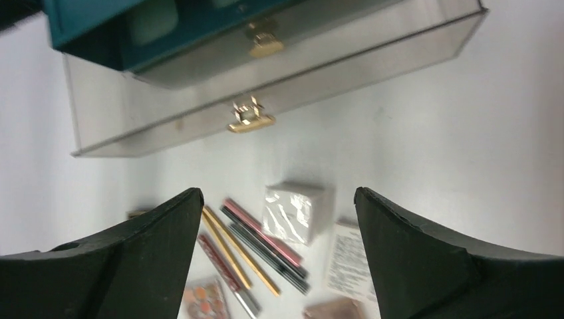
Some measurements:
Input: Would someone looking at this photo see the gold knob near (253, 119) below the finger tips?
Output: No.
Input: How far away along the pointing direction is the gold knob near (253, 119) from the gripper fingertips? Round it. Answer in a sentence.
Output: Measured along the approach axis, the fingertips are short of the gold knob near (253, 119) by 9 centimetres.
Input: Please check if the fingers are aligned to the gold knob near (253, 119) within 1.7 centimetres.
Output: No.
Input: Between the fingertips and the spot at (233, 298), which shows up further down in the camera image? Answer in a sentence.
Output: The spot at (233, 298) is further down in the camera image.
